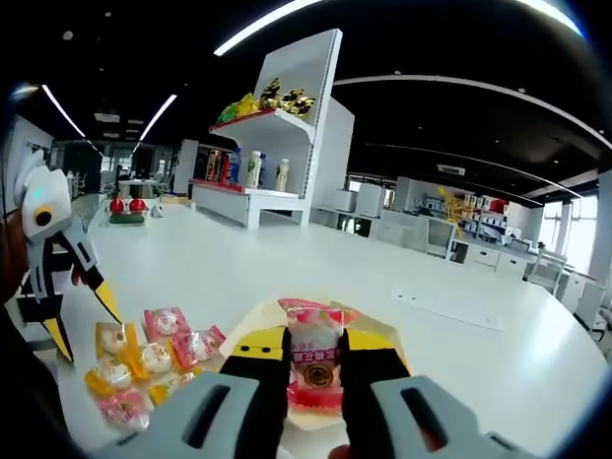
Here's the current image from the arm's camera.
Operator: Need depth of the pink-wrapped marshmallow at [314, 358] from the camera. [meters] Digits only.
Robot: 0.086
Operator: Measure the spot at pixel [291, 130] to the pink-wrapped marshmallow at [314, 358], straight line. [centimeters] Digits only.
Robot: 104.5
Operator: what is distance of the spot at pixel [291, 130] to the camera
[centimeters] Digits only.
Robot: 96.4
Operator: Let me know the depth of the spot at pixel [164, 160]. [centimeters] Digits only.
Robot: 467.3
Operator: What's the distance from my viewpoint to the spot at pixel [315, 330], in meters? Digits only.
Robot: 0.096
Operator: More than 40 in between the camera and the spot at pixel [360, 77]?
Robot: Yes.
